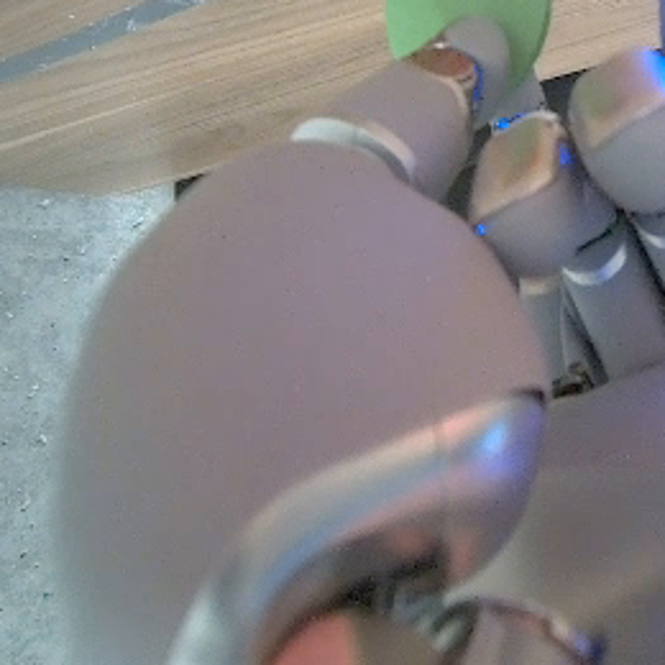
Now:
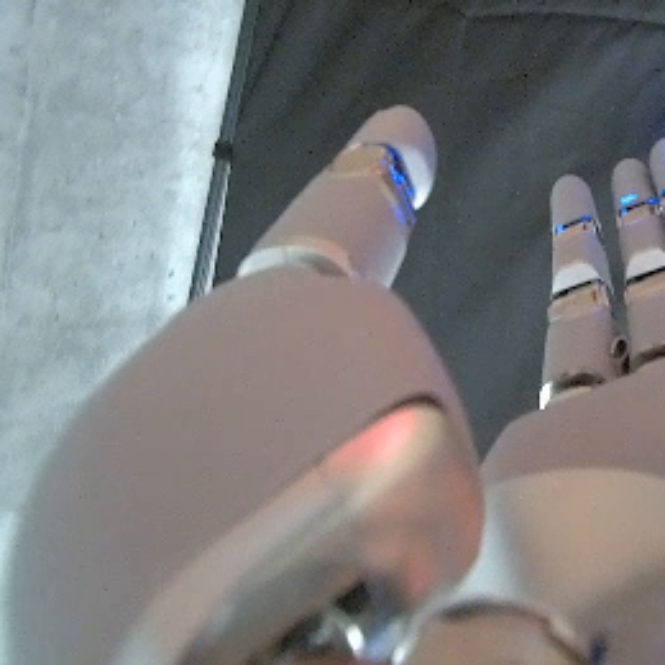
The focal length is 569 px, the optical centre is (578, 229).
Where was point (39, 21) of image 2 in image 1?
out of view
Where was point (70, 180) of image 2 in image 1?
out of view
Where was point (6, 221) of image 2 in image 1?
out of view
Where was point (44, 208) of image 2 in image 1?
out of view
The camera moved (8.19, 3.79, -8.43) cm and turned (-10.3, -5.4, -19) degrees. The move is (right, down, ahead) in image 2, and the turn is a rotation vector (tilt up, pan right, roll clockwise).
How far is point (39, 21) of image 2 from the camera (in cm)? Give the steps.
Match in image 1: out of view, so can't triangulate
Depth ≈ 65.2 cm
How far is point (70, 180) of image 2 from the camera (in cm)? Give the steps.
Match in image 1: out of view, so can't triangulate
Depth ≈ 70.9 cm
